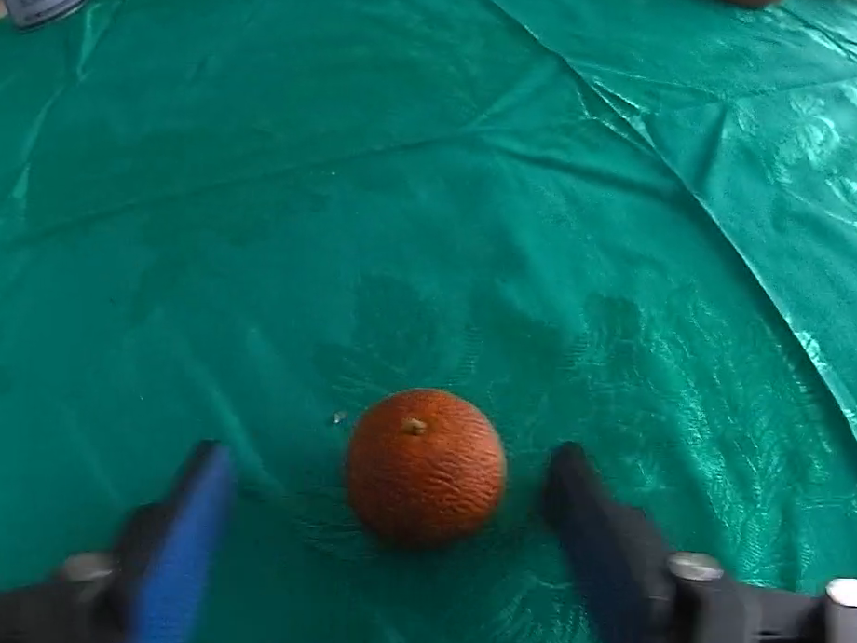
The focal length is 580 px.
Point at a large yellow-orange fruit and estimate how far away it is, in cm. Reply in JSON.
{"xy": [427, 466], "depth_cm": 10.2}
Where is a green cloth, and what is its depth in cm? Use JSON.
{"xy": [824, 302], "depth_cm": 14.6}
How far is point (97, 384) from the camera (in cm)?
14.0
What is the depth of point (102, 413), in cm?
13.5
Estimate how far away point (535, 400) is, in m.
0.134
